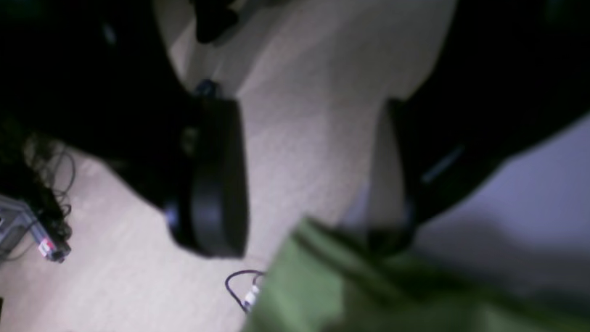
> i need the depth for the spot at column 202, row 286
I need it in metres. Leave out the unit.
1.08
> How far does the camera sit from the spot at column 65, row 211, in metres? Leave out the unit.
1.58
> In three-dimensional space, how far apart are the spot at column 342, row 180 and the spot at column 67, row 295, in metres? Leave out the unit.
1.07
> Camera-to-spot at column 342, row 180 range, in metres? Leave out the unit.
1.02
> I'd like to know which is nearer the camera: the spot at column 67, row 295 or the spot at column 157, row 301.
spot at column 157, row 301
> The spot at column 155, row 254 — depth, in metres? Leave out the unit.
1.23
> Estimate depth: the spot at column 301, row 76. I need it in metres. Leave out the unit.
1.26
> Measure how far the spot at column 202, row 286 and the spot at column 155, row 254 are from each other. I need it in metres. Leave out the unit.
0.25
